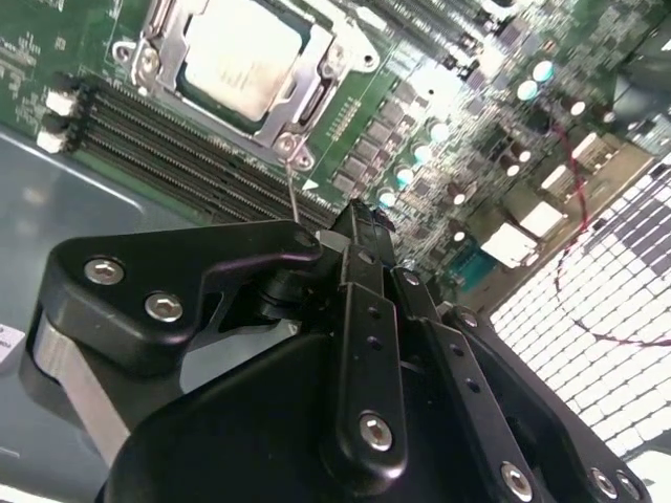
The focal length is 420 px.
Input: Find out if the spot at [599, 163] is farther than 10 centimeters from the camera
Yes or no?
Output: Yes
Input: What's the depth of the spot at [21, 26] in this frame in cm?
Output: Close to 17.9 centimeters.
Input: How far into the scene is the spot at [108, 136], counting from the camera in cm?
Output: Maybe 20.1 centimeters.
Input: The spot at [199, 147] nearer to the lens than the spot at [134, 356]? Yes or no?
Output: No
